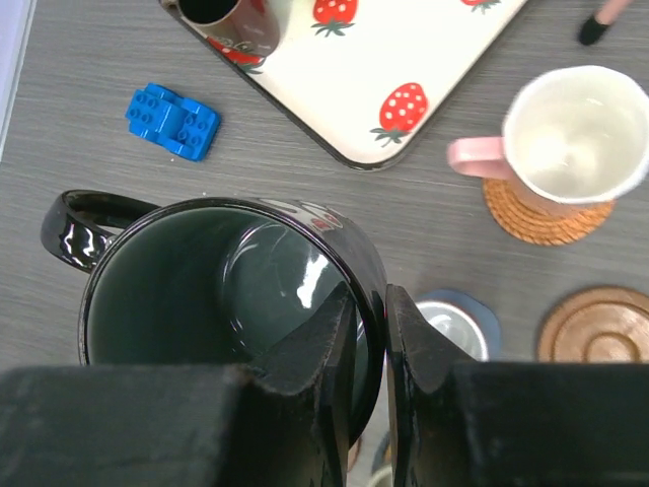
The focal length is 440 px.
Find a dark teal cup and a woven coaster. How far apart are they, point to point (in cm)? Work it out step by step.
Dark teal cup: at (218, 271), depth ~ 18.7 cm
Woven coaster: at (534, 227), depth ~ 36.2 cm
Offset in the image plane ~ 19.9 cm
Depth offset = 36.2 - 18.7 = 17.5 cm
Straight-line distance = sqrt(offset in the image plane**2 + depth offset**2) = sqrt(19.9**2 + 17.5**2) = 26.5 cm
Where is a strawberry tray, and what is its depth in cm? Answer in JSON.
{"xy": [370, 61], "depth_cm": 41.4}
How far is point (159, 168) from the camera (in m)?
0.466
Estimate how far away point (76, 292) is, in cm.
48.1
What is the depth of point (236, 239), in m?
0.188
